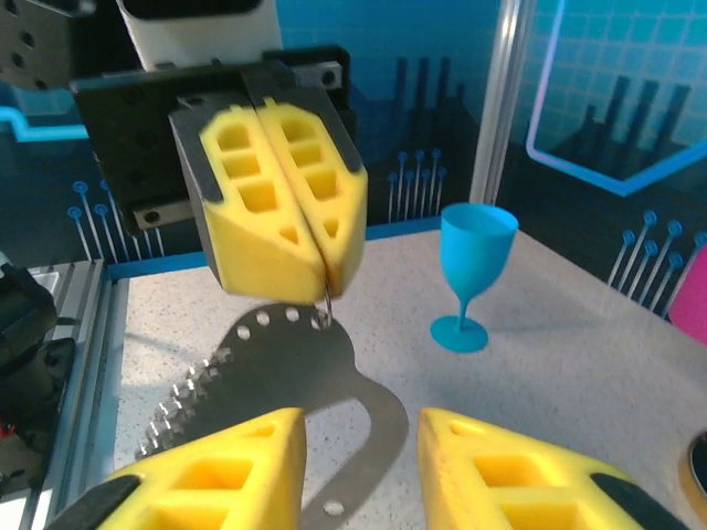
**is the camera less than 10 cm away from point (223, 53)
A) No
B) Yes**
A

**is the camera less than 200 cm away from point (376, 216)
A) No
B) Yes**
B

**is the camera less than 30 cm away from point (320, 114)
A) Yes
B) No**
A

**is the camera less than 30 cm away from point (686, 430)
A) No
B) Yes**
A

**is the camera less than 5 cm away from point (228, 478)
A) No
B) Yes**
A

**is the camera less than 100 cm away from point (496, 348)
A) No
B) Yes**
B

